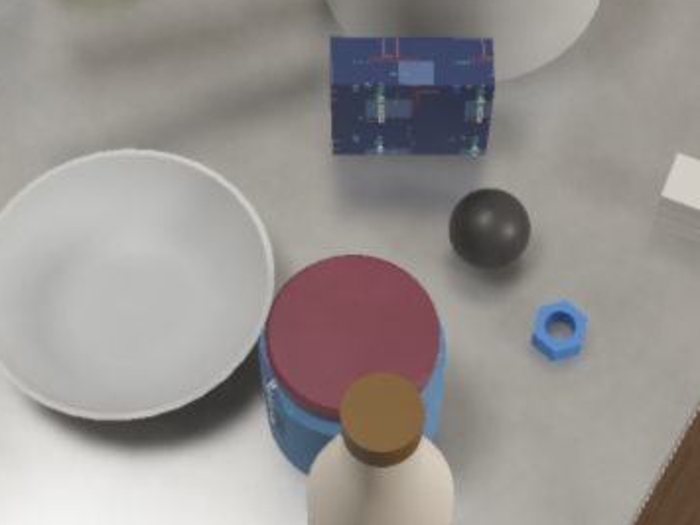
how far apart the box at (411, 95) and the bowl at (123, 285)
17.6 centimetres
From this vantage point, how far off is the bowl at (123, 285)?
87.7 centimetres
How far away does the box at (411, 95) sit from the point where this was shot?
85.7 centimetres
